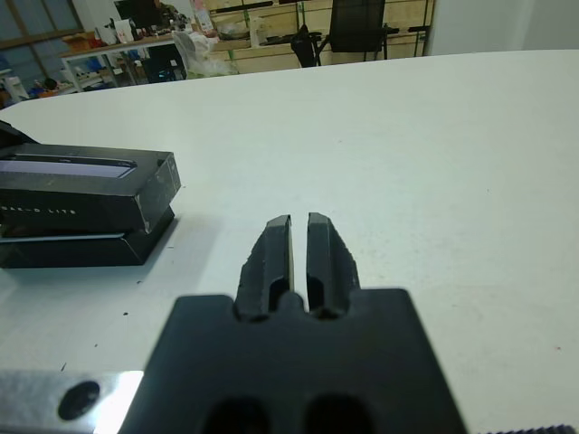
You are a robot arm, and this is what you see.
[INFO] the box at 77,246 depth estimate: 15.5 centimetres
